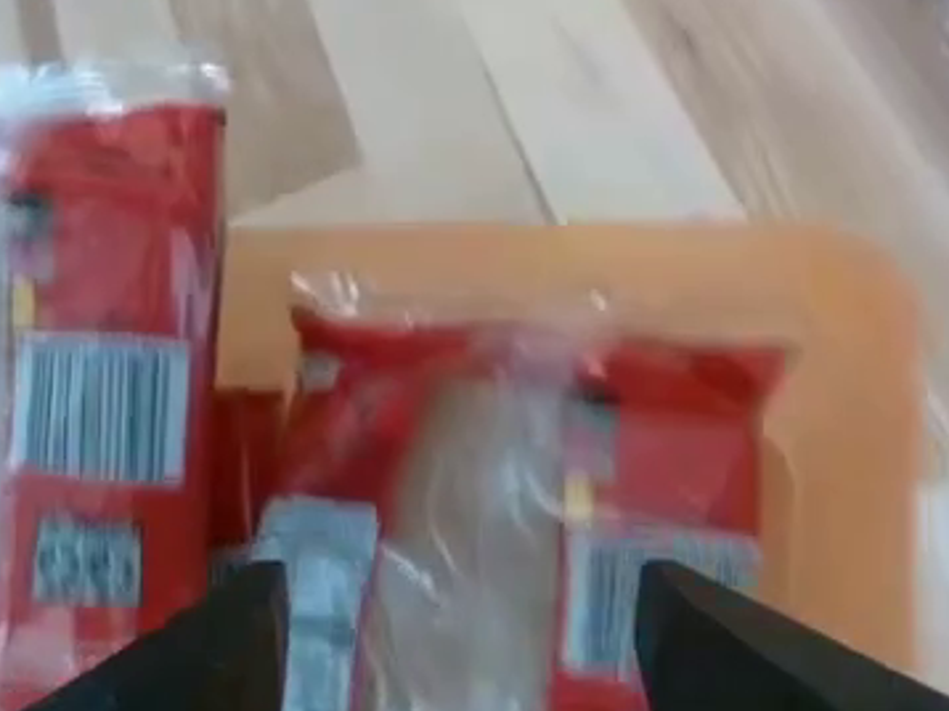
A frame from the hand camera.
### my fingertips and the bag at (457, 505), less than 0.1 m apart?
Yes

